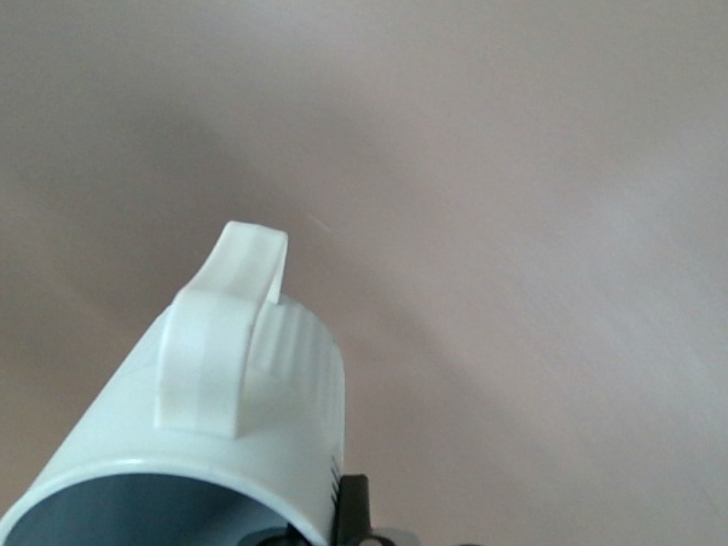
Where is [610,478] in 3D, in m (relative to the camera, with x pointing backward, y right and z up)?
(-0.290, 0.134, -0.112)

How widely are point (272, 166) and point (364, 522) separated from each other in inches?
8.23

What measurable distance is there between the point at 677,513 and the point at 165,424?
287mm

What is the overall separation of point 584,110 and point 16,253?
12.60 inches

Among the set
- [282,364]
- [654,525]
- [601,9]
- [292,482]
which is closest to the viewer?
[292,482]

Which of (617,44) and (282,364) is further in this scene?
(617,44)

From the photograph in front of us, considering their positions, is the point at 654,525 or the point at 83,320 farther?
the point at 83,320

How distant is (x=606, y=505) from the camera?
292mm

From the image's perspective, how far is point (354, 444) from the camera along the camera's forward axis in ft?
1.008

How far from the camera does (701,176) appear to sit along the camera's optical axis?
268 mm

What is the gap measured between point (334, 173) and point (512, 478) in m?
0.192

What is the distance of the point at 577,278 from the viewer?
0.924 ft

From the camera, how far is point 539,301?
286mm

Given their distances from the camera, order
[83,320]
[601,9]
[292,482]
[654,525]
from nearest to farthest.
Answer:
[292,482] → [601,9] → [654,525] → [83,320]

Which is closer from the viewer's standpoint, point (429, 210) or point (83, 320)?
point (429, 210)

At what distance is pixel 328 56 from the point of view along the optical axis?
286 mm

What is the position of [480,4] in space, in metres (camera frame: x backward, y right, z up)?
(-0.274, 0.057, 0.131)

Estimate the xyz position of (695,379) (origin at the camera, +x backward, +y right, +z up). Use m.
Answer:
(-0.279, 0.173, -0.056)

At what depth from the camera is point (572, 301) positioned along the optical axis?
283 mm

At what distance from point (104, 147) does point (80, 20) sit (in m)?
0.066

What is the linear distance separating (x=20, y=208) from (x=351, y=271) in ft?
0.631

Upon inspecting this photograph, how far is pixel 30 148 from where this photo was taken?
0.312 m

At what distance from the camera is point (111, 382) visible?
0.492ft
